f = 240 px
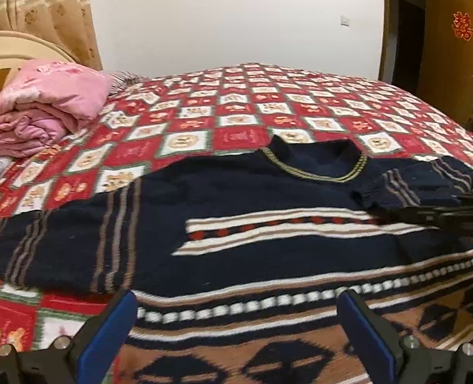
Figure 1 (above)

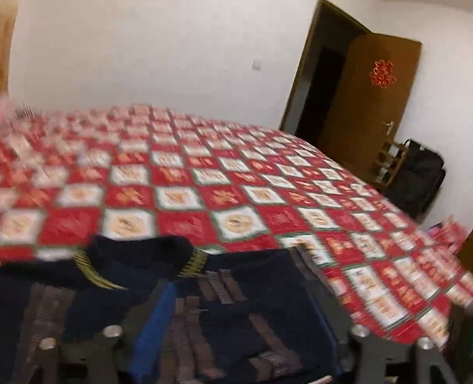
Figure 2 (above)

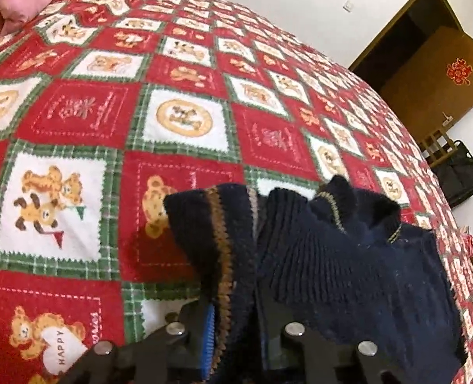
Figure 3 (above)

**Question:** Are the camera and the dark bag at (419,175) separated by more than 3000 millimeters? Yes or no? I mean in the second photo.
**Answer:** No

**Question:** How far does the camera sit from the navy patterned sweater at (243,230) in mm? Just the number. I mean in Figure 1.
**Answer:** 230

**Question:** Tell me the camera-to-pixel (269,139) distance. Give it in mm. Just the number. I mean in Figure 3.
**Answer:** 243

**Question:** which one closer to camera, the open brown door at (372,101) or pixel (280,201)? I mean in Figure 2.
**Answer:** pixel (280,201)

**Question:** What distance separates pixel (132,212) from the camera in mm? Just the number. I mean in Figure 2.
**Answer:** 383

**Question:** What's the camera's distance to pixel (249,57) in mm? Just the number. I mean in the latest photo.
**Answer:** 412

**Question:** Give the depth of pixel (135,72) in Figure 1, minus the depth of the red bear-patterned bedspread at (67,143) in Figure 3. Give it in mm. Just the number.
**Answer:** 1459

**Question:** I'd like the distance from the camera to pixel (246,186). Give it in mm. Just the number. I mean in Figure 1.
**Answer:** 288

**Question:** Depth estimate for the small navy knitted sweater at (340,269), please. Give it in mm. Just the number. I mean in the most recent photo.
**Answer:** 147

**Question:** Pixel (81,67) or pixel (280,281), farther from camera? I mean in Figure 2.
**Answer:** pixel (81,67)

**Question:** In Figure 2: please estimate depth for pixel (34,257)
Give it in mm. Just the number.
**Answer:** 232

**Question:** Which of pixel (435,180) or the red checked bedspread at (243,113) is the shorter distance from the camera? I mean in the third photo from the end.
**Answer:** pixel (435,180)

